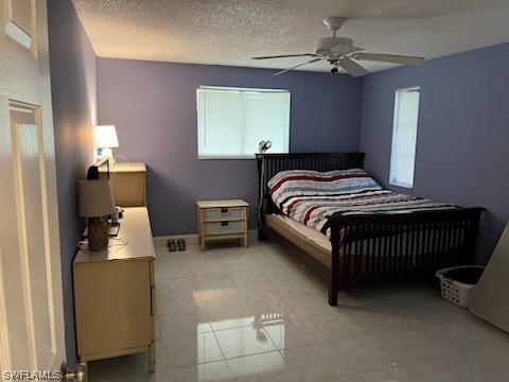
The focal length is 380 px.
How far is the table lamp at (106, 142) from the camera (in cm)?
356.4
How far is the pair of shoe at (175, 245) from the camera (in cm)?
468.0
